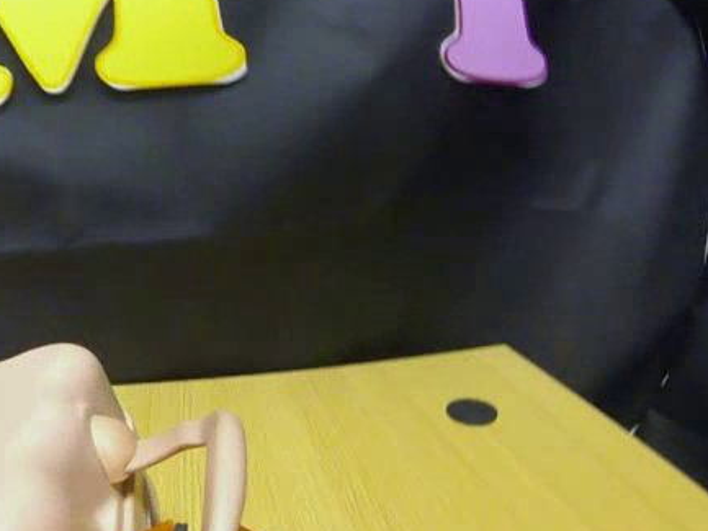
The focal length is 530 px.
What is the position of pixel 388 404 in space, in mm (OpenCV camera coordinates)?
(41, 165, 536)

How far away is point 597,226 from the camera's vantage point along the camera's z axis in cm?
65.5

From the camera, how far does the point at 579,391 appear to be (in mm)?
731

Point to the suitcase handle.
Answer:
[224,482]

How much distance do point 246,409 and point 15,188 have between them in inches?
13.67

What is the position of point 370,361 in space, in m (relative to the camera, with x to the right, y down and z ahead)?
(0.023, 0.131, 0.620)

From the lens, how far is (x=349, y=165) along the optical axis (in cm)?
52.9

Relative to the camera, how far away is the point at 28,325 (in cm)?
45.7

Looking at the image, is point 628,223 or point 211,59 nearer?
point 211,59

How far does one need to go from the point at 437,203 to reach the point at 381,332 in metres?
0.180

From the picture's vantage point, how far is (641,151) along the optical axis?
2.104 ft

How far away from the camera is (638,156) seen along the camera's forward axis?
0.641 meters

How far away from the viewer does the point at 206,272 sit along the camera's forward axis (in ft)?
1.678

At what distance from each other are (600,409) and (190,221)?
0.706 metres

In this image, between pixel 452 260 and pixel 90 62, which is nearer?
pixel 90 62

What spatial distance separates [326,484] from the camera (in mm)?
405

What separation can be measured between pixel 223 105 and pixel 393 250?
9.90 inches
